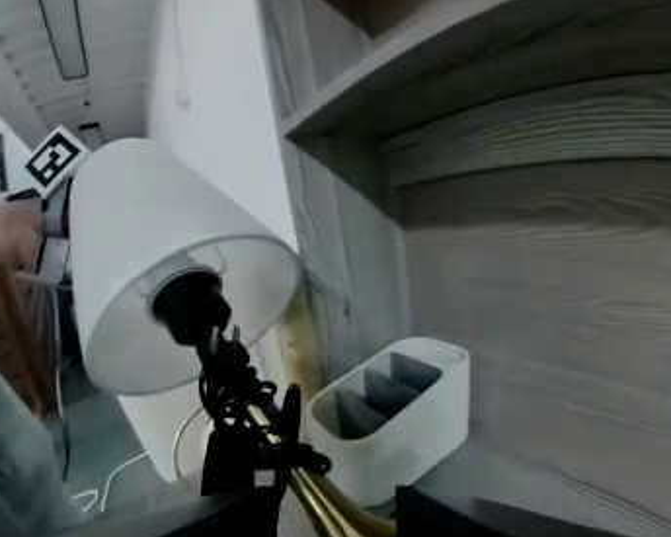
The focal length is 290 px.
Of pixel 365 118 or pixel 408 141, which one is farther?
pixel 408 141

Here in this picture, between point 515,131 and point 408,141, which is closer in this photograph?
point 515,131

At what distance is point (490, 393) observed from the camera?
0.889 ft

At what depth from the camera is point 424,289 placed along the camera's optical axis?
1.086 ft

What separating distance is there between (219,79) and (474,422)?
38.14 inches

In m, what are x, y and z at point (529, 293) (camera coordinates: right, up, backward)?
(0.170, -0.016, -0.231)

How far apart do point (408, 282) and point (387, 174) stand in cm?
12.5

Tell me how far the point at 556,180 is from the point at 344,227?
0.618ft

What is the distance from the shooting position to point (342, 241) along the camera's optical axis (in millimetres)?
294

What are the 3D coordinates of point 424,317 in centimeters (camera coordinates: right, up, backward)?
(10.5, -5.6, -33.8)

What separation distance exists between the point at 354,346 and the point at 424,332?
91 millimetres

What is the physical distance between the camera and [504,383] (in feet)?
0.846

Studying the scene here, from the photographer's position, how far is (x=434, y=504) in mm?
62

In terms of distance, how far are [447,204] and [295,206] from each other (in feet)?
0.481

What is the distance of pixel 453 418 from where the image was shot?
0.267 metres

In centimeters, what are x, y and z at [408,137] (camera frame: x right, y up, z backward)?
(7.3, 13.6, -29.9)

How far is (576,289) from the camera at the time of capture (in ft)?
0.649

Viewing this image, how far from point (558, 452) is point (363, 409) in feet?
0.678

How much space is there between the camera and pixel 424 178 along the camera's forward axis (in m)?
0.301

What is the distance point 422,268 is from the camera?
0.328 metres

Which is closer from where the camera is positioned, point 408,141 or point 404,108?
point 404,108
